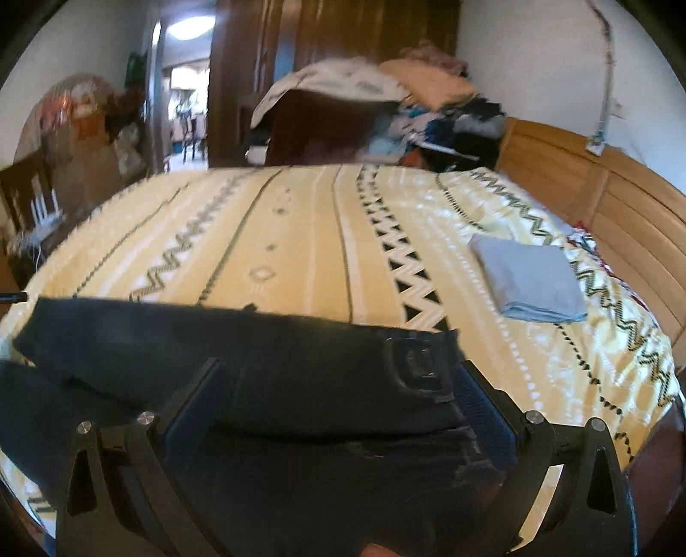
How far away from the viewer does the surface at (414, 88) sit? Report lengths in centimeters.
Around 118.5 cm

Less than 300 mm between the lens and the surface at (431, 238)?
Nope

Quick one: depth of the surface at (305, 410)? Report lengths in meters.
Around 0.255 m

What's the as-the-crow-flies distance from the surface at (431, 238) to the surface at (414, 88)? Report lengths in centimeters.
Around 118.8 cm

